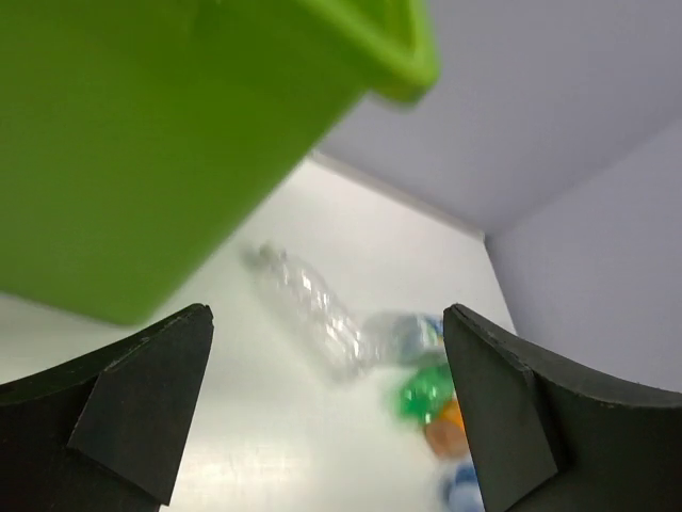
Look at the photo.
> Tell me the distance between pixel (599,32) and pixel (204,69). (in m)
0.707 m
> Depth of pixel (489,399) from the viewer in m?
0.101 m
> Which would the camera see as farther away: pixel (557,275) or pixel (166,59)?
Pixel (557,275)
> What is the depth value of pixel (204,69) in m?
0.208 m
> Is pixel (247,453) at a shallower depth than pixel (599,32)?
Yes
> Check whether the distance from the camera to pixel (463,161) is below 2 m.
Yes
